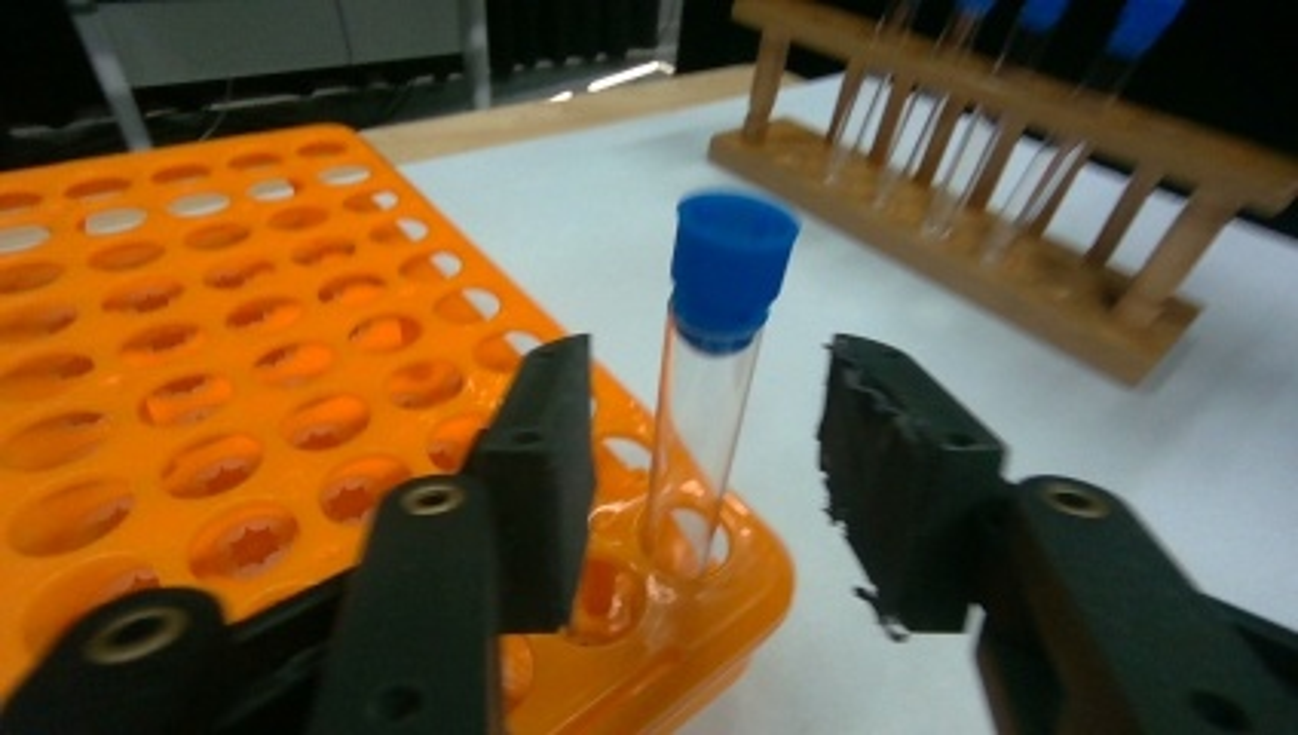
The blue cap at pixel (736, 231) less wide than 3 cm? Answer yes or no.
Yes.
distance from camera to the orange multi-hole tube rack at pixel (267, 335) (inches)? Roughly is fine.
6 in.
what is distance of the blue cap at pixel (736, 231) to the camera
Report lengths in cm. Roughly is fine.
9 cm.
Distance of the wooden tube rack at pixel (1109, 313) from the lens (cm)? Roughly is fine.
27 cm.
